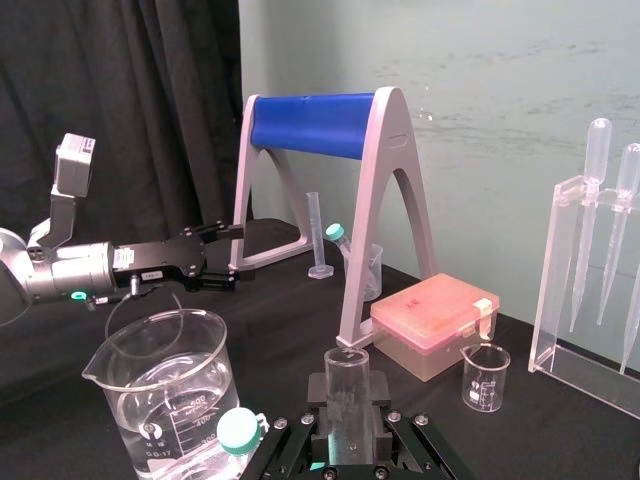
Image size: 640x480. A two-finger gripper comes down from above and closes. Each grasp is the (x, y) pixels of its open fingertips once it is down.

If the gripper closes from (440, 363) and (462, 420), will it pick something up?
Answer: No

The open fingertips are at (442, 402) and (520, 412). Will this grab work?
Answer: No

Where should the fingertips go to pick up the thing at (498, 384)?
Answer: [[448, 373], [520, 386]]

